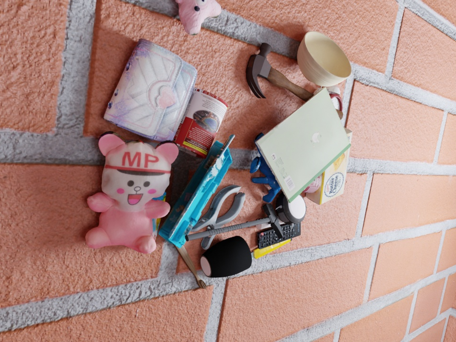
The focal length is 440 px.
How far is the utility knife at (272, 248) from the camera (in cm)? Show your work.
Edges: (252, 256), (290, 239)
True size across the line of sight ≈ 11.4 cm
Size in the image = √((290 - 252)² + (256 - 239)²) = 42 px
Distance = focal length × true size / size in the image = 440 × 11.4 / 42 = 119.4 cm
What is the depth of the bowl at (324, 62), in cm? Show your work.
Edges: (322, 33), (322, 87)
True size across the line of sight ≈ 13.4 cm
Size in the image = 87 - 33 = 54 px
Distance = focal length × true size / size in the image = 440 × 13.4 / 54 = 109.2 cm
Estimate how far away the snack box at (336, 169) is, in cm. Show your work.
Edges: (351, 131), (310, 200)
True size across the line of sight ≈ 22.5 cm
Size in the image = √((351 - 310)² + (200 - 131)²) = 80 px
Distance = focal length × true size / size in the image = 440 × 22.5 / 80 = 123.8 cm
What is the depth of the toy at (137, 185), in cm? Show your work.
Edges: (113, 132), (95, 248)
True size across the line of sight ≈ 21.1 cm
Size in the image = √((113 - 95)² + (248 - 132)²) = 117 px
Distance = focal length × true size / size in the image = 440 × 21.1 / 117 = 79.4 cm
